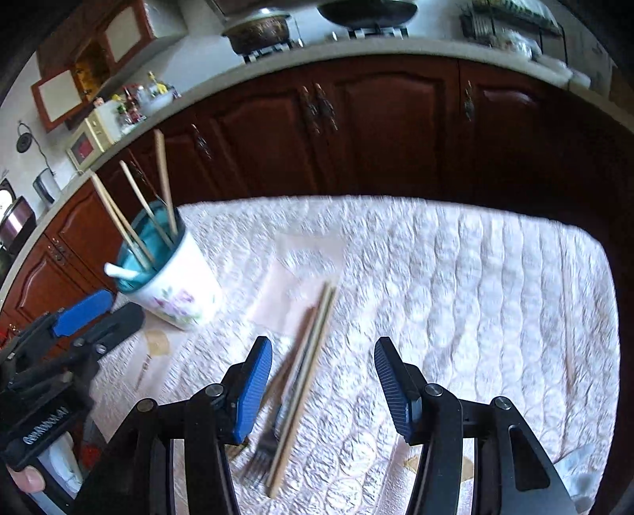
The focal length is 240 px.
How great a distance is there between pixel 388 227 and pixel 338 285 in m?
0.090

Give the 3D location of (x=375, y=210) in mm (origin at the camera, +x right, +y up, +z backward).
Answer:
(68, 86, -280)

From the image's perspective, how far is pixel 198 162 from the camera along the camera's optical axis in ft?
2.429

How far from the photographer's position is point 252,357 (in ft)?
0.330

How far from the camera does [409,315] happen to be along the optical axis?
0.245m

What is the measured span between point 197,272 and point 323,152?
581 mm

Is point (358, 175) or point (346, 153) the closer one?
point (346, 153)

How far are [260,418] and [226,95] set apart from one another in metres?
0.792

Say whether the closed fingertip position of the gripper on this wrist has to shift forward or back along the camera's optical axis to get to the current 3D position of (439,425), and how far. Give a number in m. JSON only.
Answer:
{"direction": "back", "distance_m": 0.071}

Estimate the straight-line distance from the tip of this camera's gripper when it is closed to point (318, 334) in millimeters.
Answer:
126

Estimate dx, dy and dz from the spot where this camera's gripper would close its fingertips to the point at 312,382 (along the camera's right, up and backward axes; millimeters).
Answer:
(-8, -62, -97)

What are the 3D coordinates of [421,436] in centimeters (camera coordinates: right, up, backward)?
(3.3, -5.1, -6.3)

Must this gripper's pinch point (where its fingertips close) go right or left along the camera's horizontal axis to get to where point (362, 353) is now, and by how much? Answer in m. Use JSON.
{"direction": "right", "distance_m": 0.042}

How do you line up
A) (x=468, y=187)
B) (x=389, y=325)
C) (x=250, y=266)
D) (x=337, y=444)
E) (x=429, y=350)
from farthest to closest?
(x=468, y=187), (x=250, y=266), (x=389, y=325), (x=429, y=350), (x=337, y=444)

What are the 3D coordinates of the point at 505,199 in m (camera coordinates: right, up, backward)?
(0.642, 0.283, -0.625)

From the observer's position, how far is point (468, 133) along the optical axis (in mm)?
504

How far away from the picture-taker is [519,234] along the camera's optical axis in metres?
0.213

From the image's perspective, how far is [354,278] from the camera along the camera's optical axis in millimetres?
284

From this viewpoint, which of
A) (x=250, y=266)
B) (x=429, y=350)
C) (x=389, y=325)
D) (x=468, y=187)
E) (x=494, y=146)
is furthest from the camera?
(x=468, y=187)

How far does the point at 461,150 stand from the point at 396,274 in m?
0.582

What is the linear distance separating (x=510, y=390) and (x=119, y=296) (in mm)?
644

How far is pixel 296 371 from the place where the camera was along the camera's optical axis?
235 millimetres

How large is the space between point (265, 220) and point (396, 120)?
506 millimetres

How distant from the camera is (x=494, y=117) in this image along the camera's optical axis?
0.432m

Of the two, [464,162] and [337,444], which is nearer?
[337,444]

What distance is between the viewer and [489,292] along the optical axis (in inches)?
8.75
